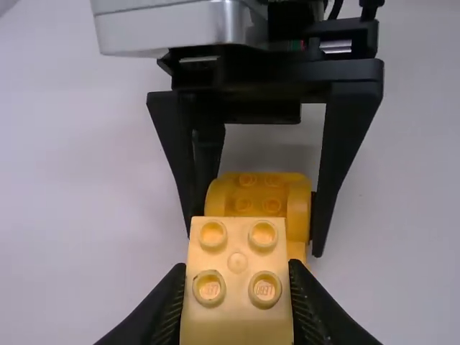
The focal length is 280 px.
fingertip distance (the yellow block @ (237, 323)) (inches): 0.7
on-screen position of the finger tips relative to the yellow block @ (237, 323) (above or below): above
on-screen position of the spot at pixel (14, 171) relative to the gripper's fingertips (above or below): above
